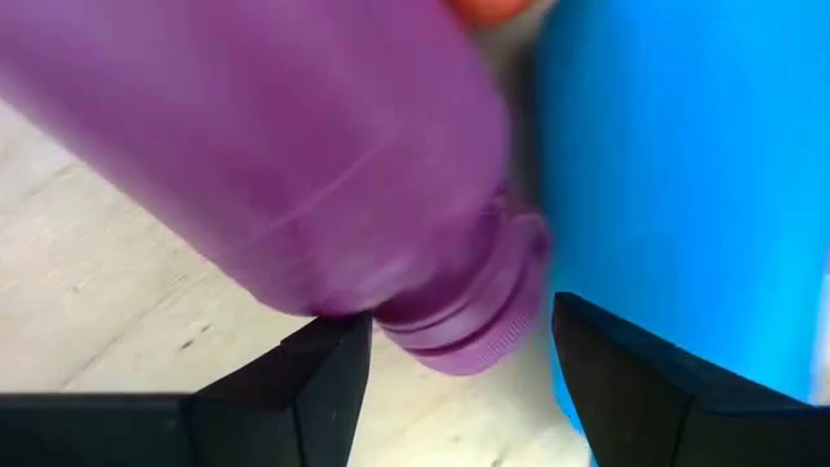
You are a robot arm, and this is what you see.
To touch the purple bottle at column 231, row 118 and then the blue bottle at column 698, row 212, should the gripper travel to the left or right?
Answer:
right
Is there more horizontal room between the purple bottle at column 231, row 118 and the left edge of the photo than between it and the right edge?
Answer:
no
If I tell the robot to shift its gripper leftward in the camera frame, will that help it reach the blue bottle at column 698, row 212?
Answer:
no
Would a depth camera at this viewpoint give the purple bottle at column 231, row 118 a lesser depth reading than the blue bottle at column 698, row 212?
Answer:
yes
